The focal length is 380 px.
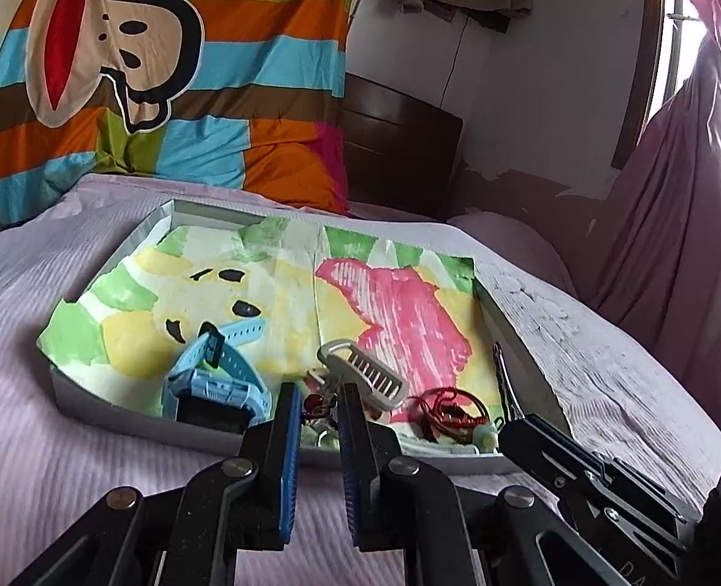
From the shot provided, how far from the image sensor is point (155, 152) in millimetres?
937

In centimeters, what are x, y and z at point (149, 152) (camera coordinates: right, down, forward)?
(-61.1, -42.1, 93.3)

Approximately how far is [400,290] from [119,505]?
338 millimetres

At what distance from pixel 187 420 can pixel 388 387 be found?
0.122 metres

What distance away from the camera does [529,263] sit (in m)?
1.068

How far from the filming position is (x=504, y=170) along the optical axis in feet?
4.782

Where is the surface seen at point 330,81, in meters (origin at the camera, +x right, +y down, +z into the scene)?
(-0.097, -0.806, 1.279)

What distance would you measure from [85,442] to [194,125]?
3.728 feet

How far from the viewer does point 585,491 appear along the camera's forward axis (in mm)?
119

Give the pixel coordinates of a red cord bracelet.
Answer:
(447,412)

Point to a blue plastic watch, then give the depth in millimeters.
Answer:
[217, 384], 164 millimeters

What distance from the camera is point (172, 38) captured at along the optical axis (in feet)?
3.189

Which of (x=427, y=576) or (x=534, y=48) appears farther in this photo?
(x=534, y=48)

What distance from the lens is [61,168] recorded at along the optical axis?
0.767 meters

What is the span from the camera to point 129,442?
152mm

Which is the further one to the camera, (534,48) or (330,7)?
(534,48)

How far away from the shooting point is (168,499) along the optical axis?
2.60 inches

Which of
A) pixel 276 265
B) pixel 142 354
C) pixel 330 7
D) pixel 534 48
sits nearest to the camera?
pixel 142 354

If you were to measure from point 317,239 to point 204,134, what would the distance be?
0.892 metres

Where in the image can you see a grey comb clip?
(364, 372)
